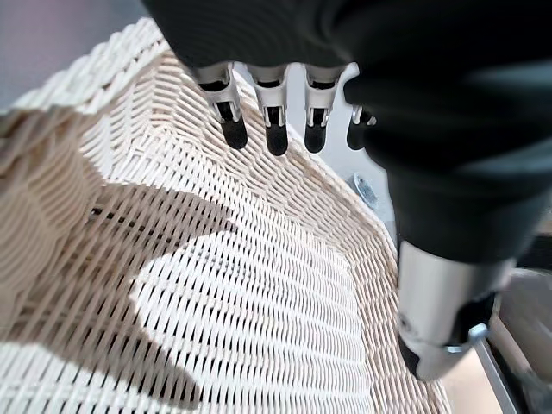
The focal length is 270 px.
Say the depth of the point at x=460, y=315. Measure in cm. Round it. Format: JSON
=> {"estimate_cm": 7}
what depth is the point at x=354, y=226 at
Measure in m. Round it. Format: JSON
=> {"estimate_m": 0.31}
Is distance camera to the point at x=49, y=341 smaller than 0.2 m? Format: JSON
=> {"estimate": true}
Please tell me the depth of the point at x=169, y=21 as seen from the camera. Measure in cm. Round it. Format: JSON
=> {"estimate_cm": 7}
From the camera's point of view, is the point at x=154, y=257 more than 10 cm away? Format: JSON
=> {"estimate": true}
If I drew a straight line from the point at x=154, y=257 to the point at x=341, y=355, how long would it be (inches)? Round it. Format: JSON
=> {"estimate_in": 8}
